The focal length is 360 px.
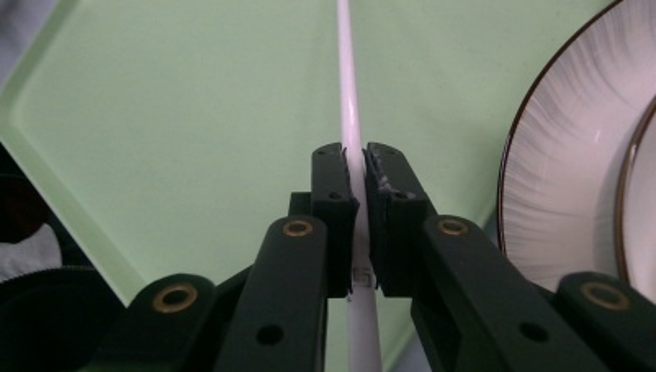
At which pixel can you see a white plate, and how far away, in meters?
(578, 154), 0.127 meters

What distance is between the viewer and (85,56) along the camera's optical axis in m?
0.289

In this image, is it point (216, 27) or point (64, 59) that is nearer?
point (216, 27)

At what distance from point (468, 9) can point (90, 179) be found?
0.258 metres

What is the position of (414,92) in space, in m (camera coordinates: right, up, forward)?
(0.040, 0.043, 0.164)

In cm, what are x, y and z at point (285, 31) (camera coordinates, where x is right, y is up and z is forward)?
(-2.5, 8.9, 20.7)

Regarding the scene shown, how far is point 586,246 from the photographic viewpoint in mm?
121

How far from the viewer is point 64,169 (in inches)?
10.41

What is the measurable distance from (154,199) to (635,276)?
0.233 m

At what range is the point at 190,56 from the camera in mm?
236

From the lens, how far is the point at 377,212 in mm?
89

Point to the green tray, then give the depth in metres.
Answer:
[193,113], 0.221 metres

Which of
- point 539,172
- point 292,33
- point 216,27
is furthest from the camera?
point 216,27

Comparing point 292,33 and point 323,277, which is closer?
point 323,277

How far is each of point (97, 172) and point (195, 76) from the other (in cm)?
9.8

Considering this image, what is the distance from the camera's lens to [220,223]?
0.632ft

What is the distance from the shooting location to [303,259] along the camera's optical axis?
0.067 metres

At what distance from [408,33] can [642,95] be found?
98mm

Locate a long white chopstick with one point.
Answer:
[345,71]

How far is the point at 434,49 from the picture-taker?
166 millimetres
